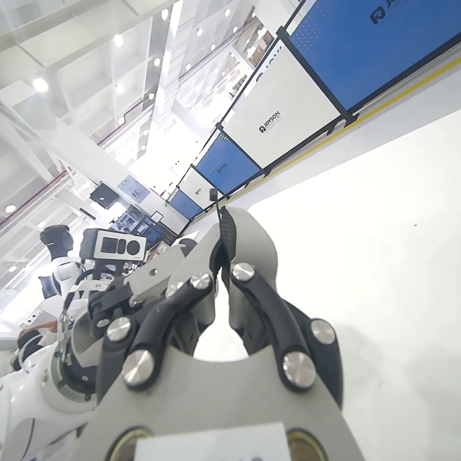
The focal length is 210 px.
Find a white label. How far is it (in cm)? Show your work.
Location: (254, 453)
Edges: (135, 452), (288, 452)
Span in the image = 288 - 135 = 153 px
Actual span: about 3.3 cm
Distance from the camera = focal length * actual span / span in the image = 210 * 3.3 / 153 = 4.5 cm
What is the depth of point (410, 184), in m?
0.29
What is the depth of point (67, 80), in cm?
340.3
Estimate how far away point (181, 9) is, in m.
4.02
